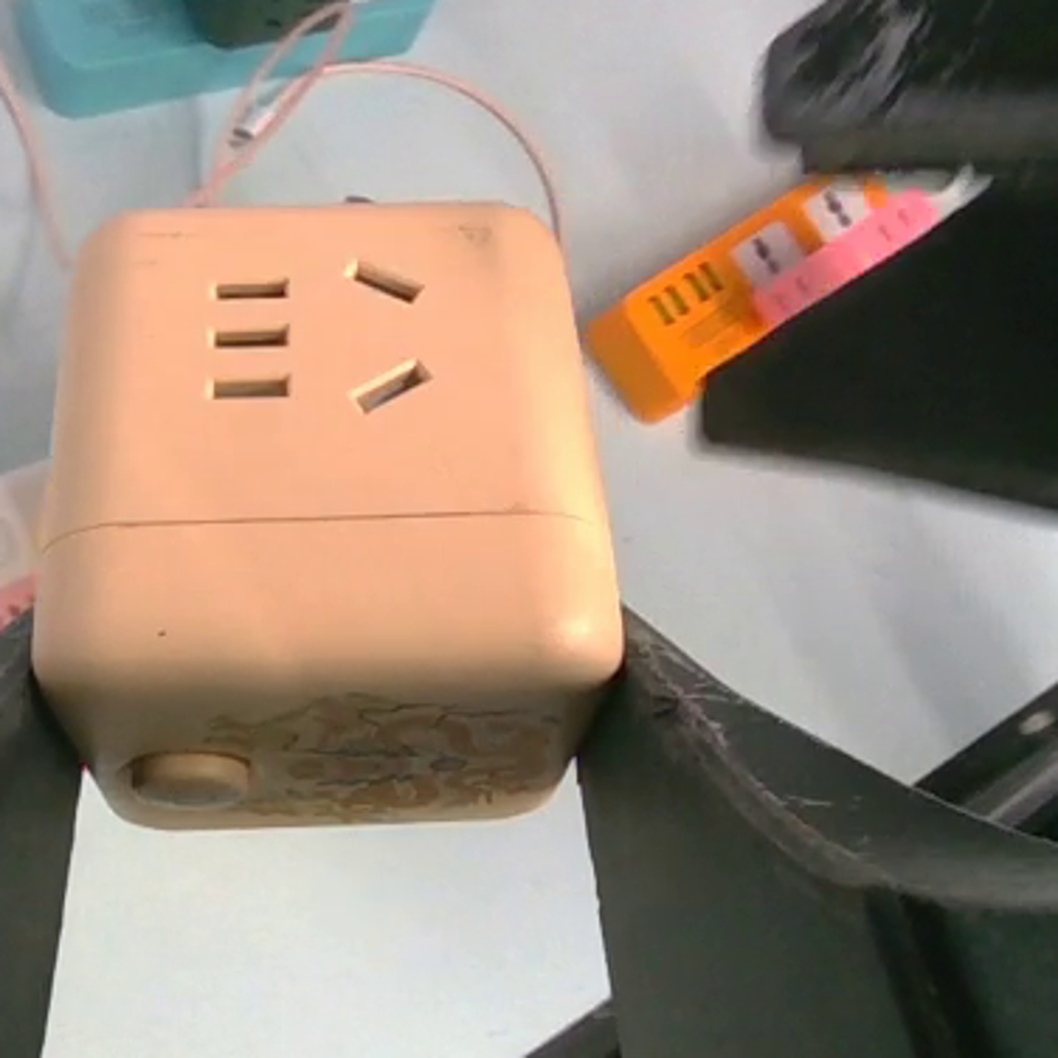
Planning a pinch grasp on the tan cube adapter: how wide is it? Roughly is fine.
about 2 inches
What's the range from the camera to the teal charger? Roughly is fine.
about 17 inches
